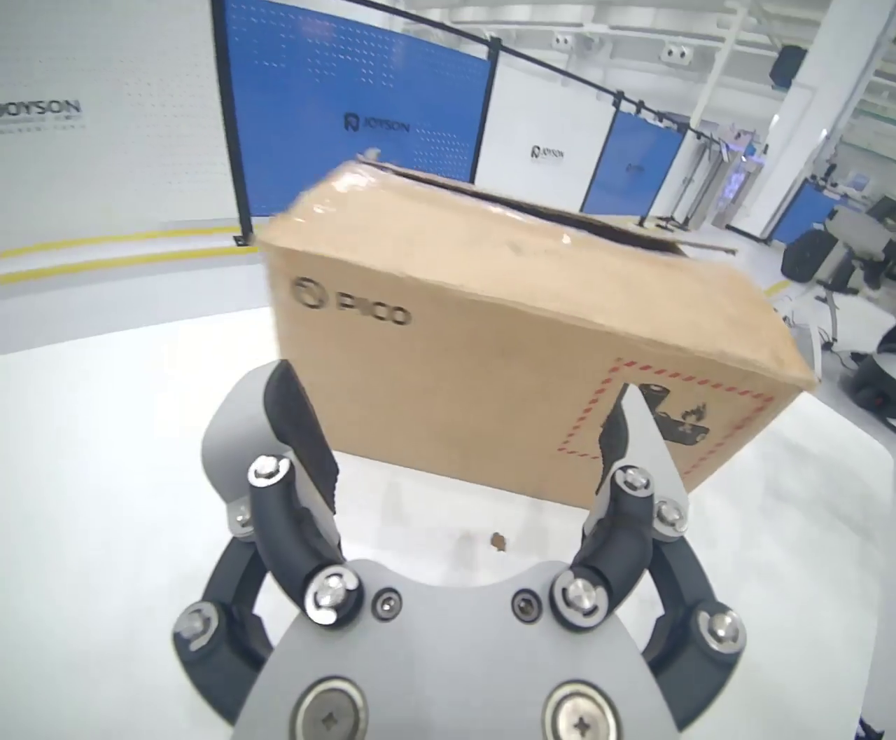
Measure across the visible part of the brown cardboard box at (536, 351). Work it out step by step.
True size ≈ 28.8 cm
Edges: (270, 284), (777, 412)
Size in pixels = sqrt((777 - 270)^2 + (412 - 284)^2) = 523 px
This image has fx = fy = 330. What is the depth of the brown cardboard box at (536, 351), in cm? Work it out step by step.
Depth = focal length * true size / size in pixels = 330 * 28.8 / 523 = 18.2 cm
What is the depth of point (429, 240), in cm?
18.5
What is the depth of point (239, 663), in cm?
6.1
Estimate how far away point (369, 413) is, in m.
0.23
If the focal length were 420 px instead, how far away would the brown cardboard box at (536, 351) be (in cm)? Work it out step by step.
Depth = focal length * true size / size in pixels = 420 * 28.8 / 523 = 23.1 cm
